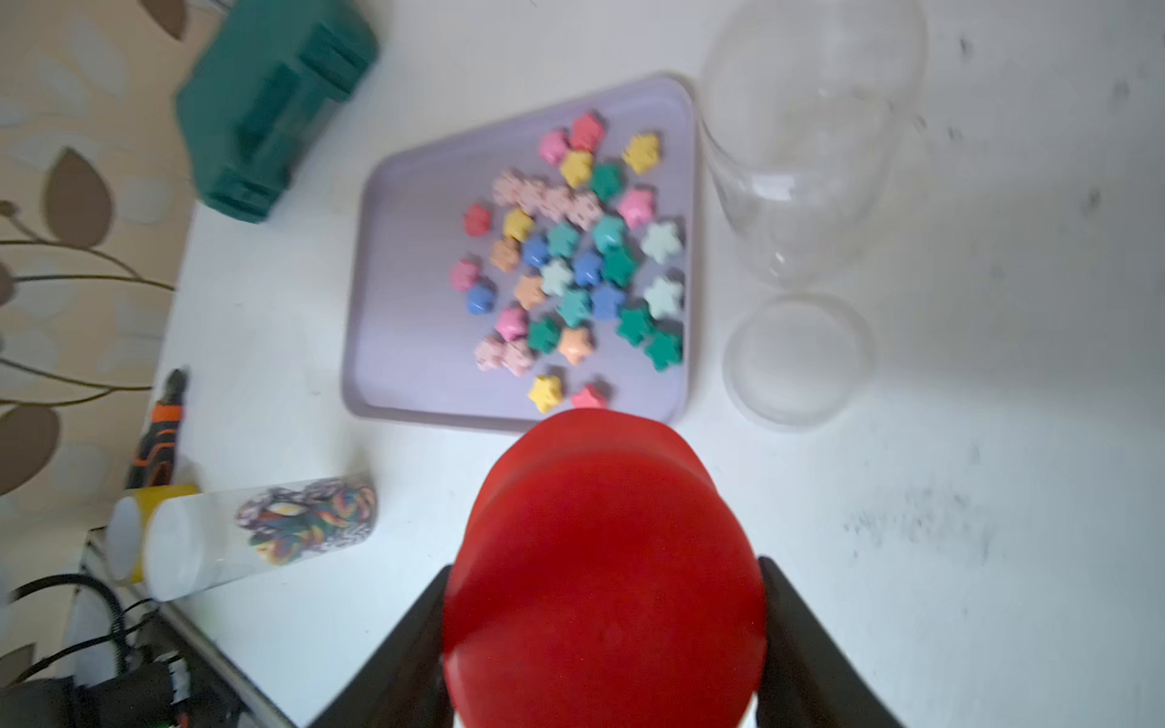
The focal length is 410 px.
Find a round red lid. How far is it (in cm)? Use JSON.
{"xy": [599, 517], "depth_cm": 7.4}
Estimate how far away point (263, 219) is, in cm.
45.9
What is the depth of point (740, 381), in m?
0.23
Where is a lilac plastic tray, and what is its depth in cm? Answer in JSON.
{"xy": [410, 302], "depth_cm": 34.6}
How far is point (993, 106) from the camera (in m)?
0.20
